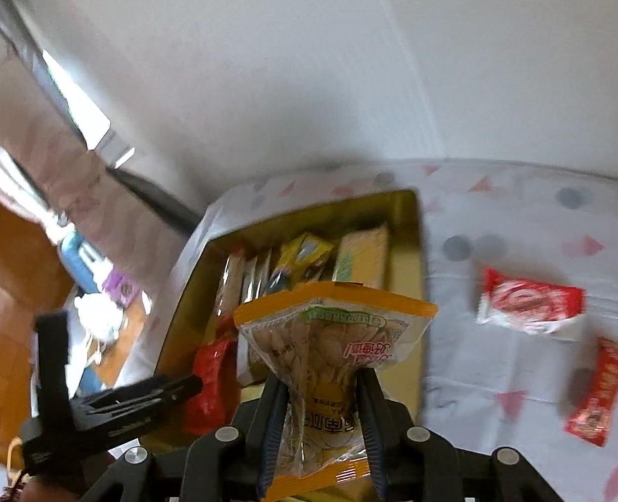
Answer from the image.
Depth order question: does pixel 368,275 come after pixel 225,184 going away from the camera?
No

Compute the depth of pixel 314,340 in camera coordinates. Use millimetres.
96 millimeters

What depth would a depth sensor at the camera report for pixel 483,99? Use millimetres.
258 millimeters

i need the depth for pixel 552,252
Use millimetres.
208 millimeters

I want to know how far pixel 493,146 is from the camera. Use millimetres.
293 millimeters

